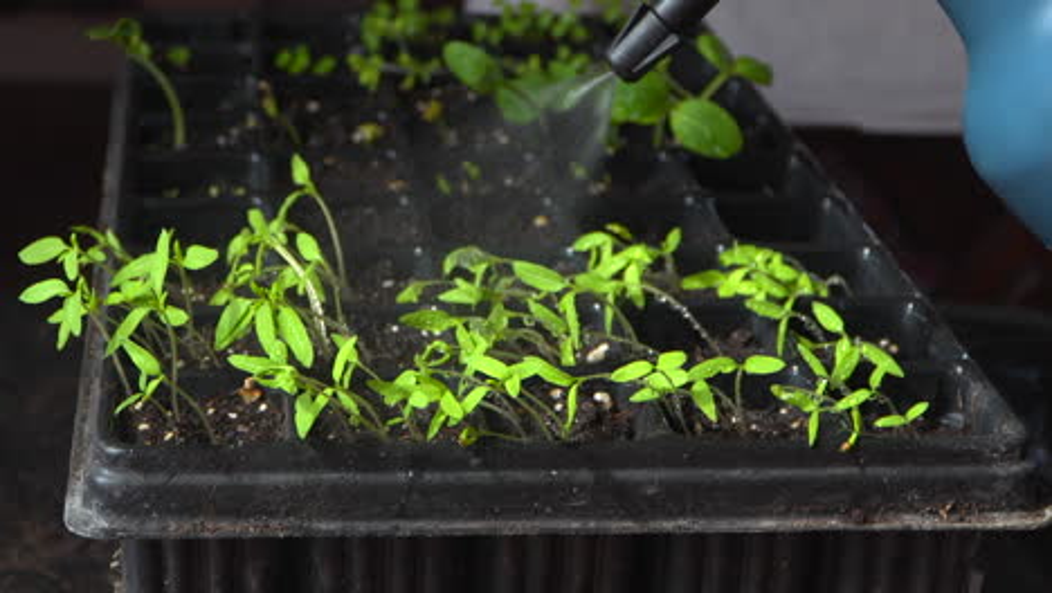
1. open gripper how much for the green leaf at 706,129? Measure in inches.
0.7 inches.
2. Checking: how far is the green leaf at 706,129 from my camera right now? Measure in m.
0.842 metres.
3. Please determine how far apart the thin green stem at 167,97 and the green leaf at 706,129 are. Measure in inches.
8.6 inches.
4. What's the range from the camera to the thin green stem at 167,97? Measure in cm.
92.3 centimetres.
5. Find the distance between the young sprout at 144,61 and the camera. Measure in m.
0.886 metres.
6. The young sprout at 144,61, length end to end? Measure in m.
0.053 metres.
